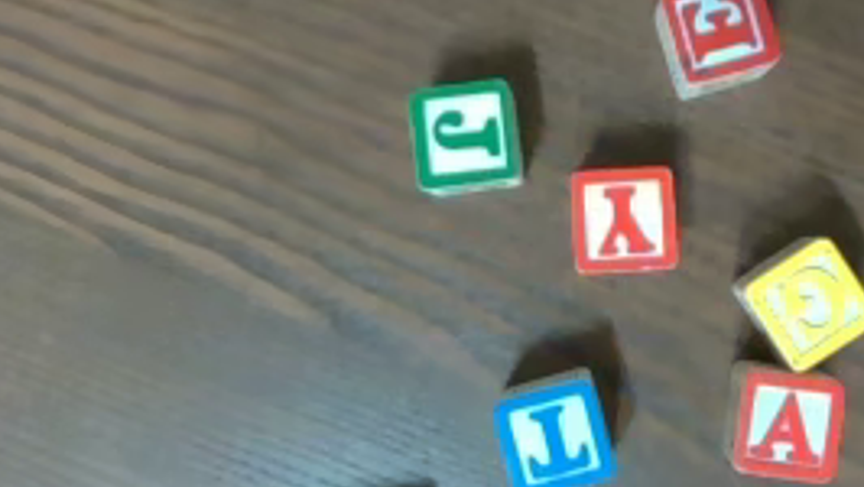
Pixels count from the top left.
**If the two objects switched spots, which would shift left in the camera's view, the blue-lettered cube at 553,417 or the yellow cube at 803,300?**
the yellow cube

**If the picture were reflected across its vertical centre line, is the blue-lettered cube at 553,417 then to the right or left of the yellow cube at 803,300?**
right

